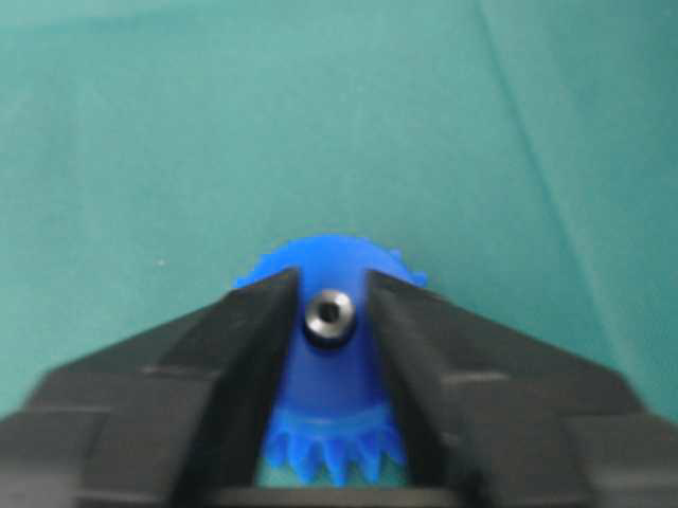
Where in the image can you see a small gear?
=> (331,365)
which is nearer, pixel (482,223) or pixel (56,418)
=> pixel (56,418)
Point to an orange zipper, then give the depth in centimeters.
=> I don't see the orange zipper anywhere in the frame.
